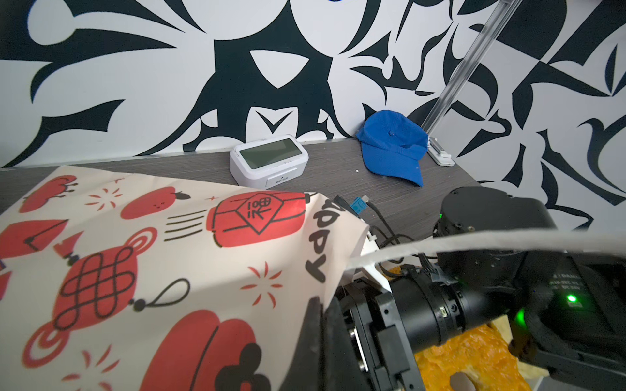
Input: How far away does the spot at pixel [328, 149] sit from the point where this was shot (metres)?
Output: 0.548 m.
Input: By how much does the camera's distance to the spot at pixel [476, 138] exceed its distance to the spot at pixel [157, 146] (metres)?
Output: 0.297 m.
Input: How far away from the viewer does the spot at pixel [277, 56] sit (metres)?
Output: 0.406 m.
